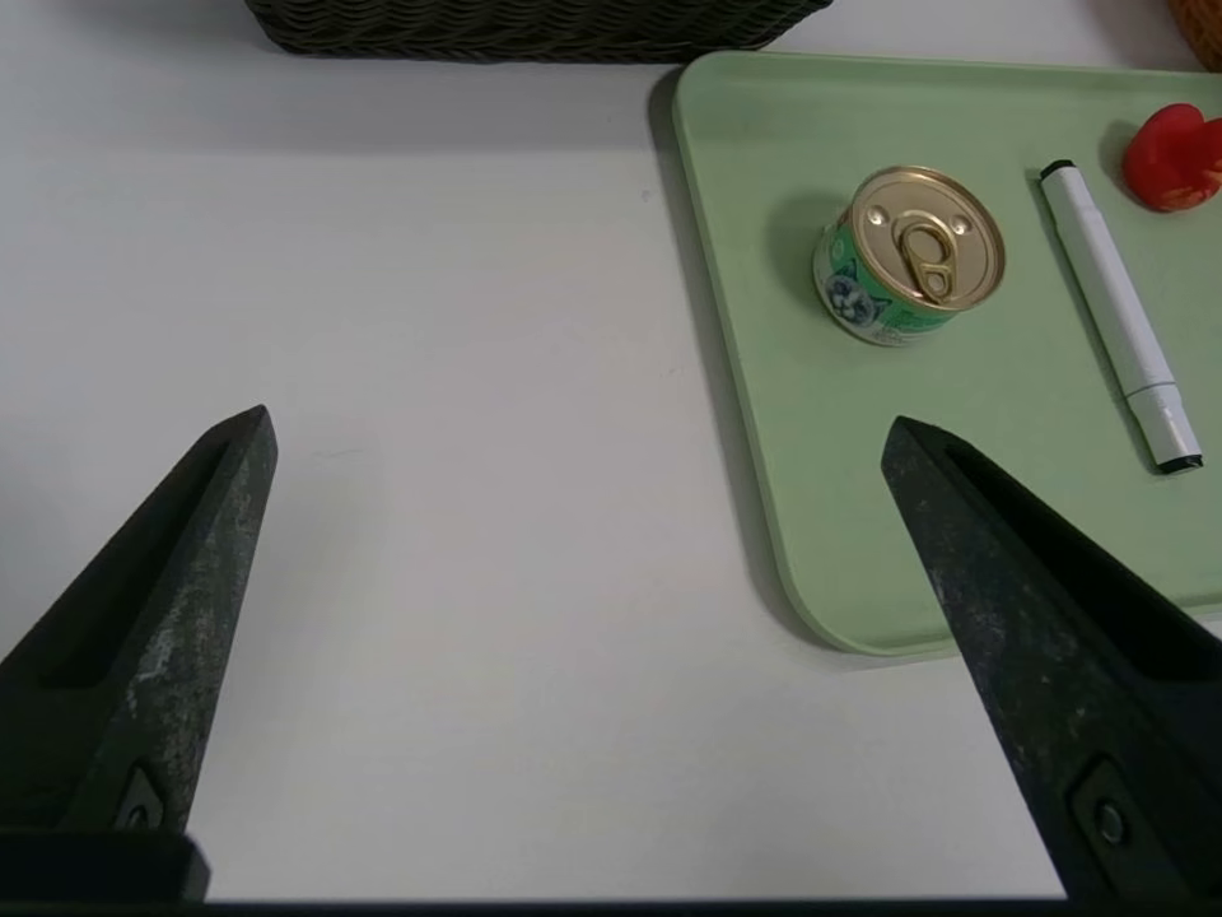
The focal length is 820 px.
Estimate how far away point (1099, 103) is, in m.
0.418
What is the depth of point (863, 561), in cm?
30.3
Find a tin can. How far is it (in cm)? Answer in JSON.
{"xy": [909, 254], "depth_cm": 31.3}
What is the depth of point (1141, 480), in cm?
33.9
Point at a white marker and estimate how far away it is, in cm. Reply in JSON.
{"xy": [1111, 313], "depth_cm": 35.5}
